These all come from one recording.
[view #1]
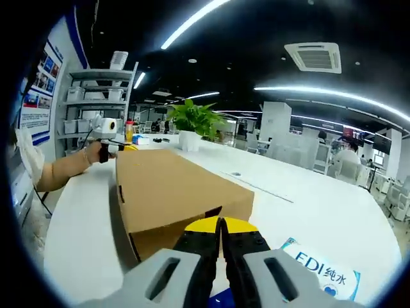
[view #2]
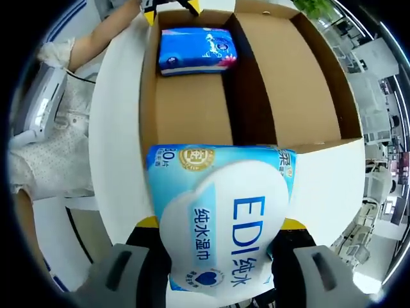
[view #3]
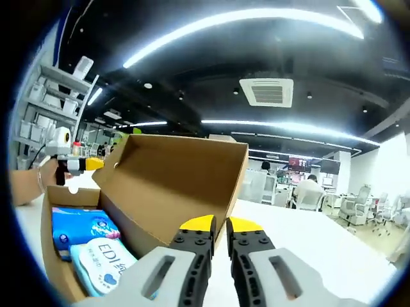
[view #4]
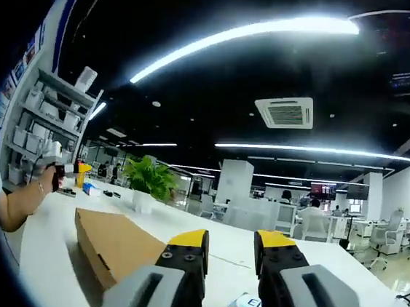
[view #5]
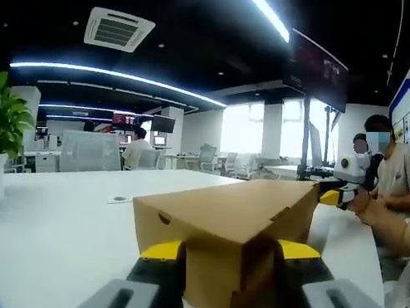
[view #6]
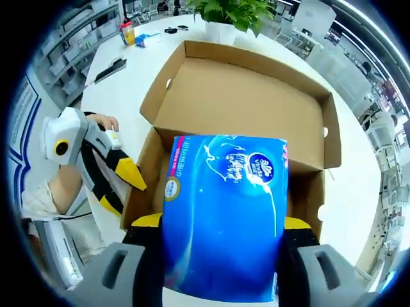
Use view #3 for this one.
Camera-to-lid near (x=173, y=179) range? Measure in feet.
The lid near (x=173, y=179) sits about 0.8ft away.

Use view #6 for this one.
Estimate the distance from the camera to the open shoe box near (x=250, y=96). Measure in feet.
Somewhere near 0.6ft.

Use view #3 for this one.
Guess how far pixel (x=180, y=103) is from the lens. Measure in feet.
Maybe 11.8ft.

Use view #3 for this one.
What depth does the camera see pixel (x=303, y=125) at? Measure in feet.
10.5ft.

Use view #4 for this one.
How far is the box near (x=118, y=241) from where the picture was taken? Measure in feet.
Its depth is about 1.0ft.

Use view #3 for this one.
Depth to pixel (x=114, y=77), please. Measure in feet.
About 7.6ft from the camera.

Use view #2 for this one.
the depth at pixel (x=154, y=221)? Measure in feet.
The depth is 0.3ft.

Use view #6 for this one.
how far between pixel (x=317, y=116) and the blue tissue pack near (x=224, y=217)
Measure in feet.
Straight line: 0.9ft.

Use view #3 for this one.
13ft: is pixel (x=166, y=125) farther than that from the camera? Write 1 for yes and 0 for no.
1

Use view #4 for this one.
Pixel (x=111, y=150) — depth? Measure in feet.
Estimated at 17.1ft.

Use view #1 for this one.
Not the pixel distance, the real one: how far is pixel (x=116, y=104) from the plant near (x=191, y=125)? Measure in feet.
7.3ft or so.

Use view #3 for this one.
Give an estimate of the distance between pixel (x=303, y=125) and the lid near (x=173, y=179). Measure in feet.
Estimated: 13.3ft.

